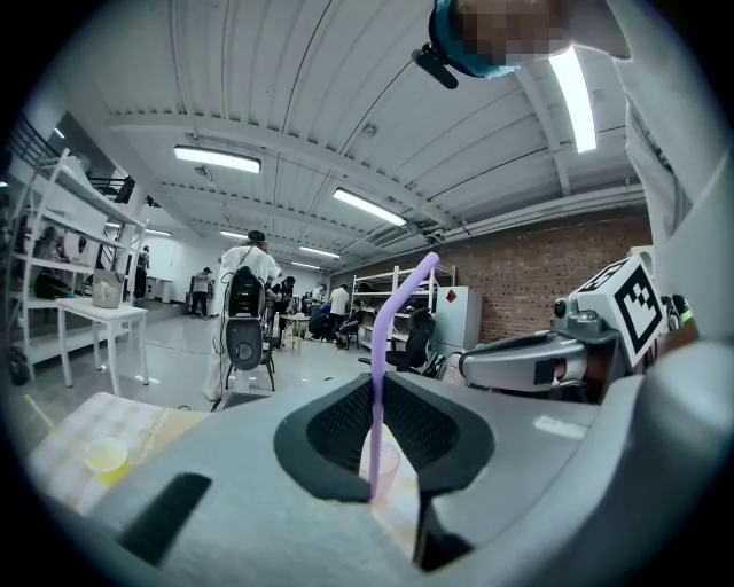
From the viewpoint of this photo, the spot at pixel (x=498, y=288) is 2.3 metres away.
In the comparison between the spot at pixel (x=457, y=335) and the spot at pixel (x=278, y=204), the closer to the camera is the spot at pixel (x=457, y=335).
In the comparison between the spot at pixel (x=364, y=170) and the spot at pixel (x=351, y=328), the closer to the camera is the spot at pixel (x=364, y=170).
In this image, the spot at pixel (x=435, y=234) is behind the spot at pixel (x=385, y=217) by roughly 0.4 metres.
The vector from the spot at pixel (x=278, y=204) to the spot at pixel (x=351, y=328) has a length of 3.1 metres.
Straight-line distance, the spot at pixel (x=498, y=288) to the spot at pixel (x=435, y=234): 1.4 metres.
